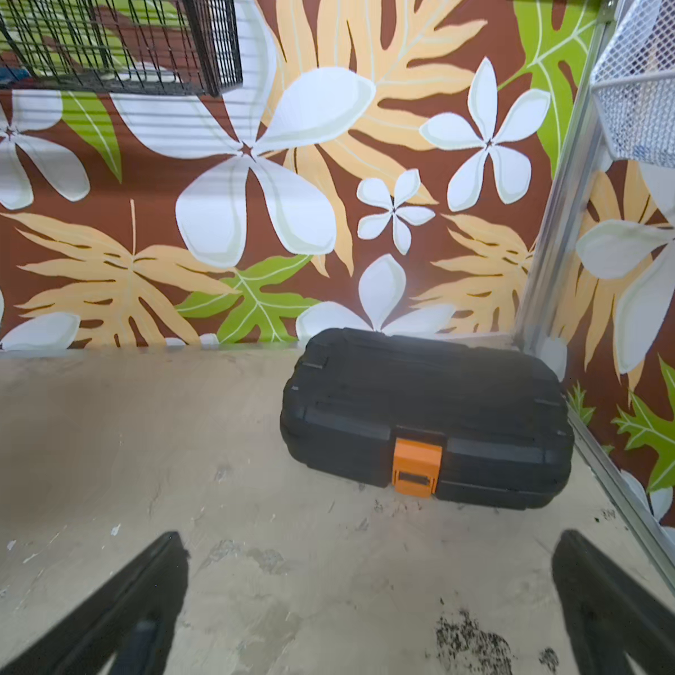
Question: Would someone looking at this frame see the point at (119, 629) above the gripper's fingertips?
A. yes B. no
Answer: B

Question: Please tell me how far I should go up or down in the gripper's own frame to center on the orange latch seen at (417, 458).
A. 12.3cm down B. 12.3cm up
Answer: A

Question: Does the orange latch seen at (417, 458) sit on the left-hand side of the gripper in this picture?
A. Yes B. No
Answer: B

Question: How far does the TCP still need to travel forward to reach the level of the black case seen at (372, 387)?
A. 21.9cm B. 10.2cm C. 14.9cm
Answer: A

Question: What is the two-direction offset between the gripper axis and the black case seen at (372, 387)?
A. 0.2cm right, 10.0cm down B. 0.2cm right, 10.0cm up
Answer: A

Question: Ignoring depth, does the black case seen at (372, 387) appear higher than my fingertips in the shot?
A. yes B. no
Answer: A

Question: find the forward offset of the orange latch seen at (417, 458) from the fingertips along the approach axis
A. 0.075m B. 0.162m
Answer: B

